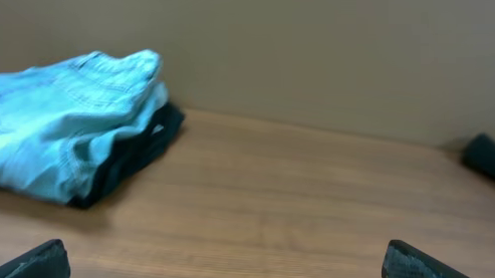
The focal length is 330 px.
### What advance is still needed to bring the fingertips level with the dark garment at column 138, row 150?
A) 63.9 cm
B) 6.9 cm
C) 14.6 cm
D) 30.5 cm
D)

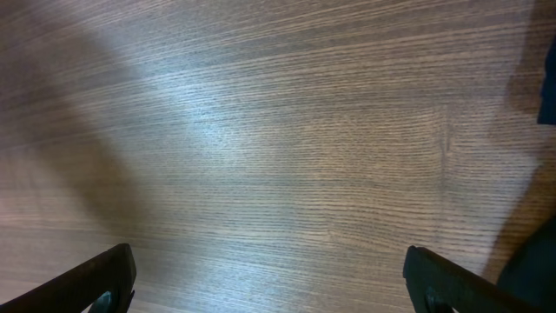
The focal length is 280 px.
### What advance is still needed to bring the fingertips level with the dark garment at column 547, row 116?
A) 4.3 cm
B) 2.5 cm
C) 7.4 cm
C)

